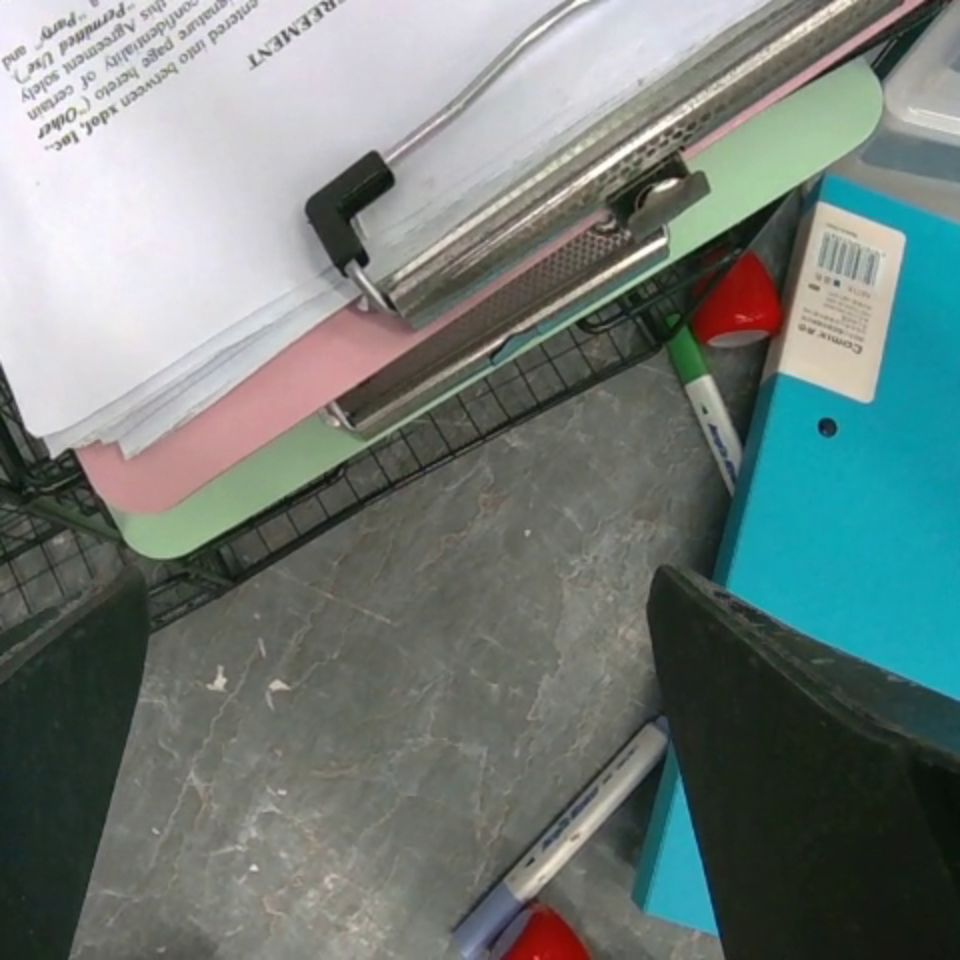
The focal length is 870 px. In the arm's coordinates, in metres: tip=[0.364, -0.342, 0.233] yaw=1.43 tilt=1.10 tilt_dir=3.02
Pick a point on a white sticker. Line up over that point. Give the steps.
White sticker: at (829, 351)
Where the gripper would land: (419, 642)
Error right in the image ≈ 0.169 m
Error up in the image ≈ 0.115 m
Image right, in the arm's axes = (cos(yaw), sin(yaw)) = (cos(1.43), sin(1.43)) = (0.140, 0.990)
Image up, in the arm's axes = (-sin(yaw), cos(yaw)) = (-0.990, 0.140)
Move = error right · image right + error up · image up = 0.169 · (0.140, 0.990) + 0.115 · (-0.990, 0.140) = (-0.090, 0.183) m
Goal = tip + move = (0.364, -0.342) + (-0.090, 0.183) = (0.274, -0.159) m
Length of the move = √((-0.090)² + 0.183²) = 0.204 m
Lined up to begin with (within 0.02 m)? 0.204 ≥ 0.02, so no
